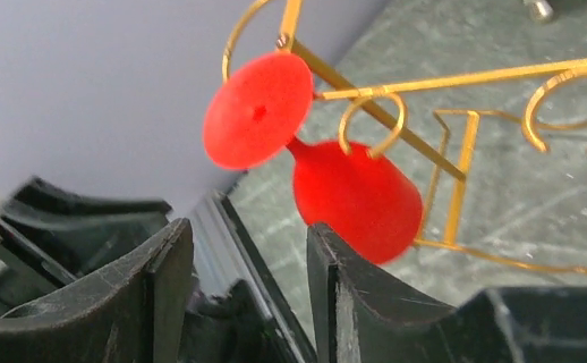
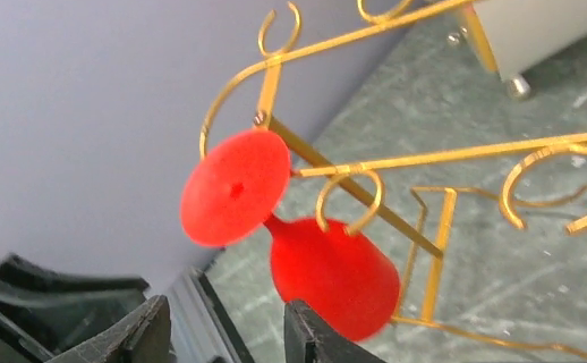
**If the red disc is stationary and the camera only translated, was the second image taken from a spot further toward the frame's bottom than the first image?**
no

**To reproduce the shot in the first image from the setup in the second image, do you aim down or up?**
down

